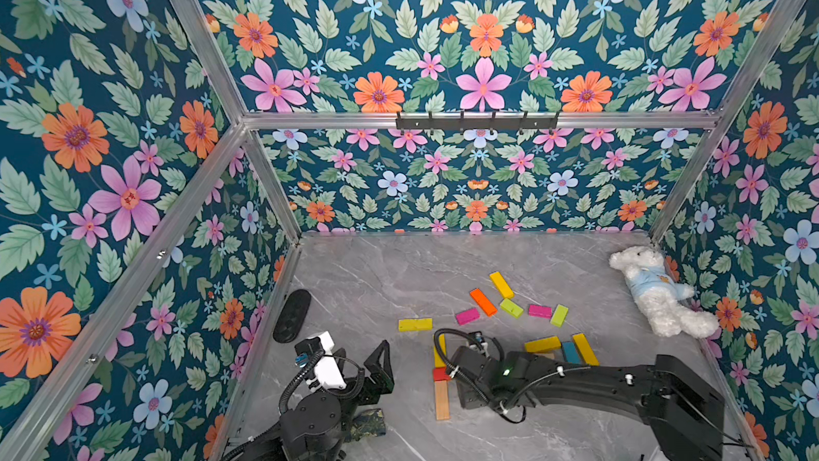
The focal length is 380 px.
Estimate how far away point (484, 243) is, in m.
1.220
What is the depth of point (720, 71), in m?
0.877
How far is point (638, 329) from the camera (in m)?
1.005
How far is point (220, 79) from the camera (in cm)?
86.0
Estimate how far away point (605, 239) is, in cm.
121.8
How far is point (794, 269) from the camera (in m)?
0.774
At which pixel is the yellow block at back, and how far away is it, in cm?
(500, 282), 109.4 cm
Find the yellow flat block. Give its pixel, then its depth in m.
(425, 324), 1.014 m
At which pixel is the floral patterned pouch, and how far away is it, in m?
(375, 422), 0.834 m
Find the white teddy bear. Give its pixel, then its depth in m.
(648, 277), 0.992 m
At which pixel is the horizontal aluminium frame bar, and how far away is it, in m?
(248, 120), 0.947 m
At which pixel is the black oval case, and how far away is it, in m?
(293, 312), 1.008 m
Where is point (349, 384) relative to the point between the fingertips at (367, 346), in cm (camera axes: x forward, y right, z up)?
-10.1, -0.5, -3.7
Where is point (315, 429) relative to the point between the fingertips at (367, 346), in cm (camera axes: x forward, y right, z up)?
-21.6, -1.4, -5.6
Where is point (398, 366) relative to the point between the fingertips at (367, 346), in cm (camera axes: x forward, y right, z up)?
25.2, 1.7, -10.1
